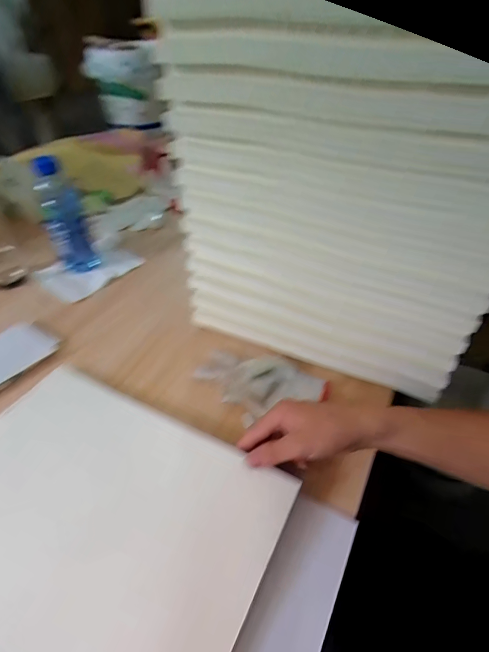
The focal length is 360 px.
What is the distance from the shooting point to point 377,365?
19.14 inches

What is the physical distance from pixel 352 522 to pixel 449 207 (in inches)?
13.03

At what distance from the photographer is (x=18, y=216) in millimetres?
864

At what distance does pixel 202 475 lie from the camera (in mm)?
408

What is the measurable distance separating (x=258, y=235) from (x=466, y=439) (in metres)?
0.321

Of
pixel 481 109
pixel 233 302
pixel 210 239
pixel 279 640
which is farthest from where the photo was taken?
pixel 233 302

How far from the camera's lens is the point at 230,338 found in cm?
56.9

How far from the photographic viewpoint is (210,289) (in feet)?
1.802

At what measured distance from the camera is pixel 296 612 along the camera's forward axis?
35.4 centimetres

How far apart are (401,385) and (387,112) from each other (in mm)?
332

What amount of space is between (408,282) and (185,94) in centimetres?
31.4

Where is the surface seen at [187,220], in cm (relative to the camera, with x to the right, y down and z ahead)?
(-7.7, -14.1, 48.8)

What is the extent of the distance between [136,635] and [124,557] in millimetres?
65

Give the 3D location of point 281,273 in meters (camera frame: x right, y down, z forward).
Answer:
(0.048, -0.069, 0.478)

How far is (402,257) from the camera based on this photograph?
0.397 metres

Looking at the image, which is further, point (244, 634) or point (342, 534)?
point (342, 534)

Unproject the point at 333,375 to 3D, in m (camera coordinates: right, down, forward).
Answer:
(0.129, 0.071, 0.525)

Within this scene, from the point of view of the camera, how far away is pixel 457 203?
1.089ft

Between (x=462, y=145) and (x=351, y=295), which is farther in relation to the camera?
(x=351, y=295)

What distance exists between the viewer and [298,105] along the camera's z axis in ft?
1.078

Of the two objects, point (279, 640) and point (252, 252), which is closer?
point (279, 640)

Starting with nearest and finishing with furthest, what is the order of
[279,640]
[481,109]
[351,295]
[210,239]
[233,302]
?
[481,109] → [279,640] → [351,295] → [210,239] → [233,302]

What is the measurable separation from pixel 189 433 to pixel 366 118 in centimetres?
37.3
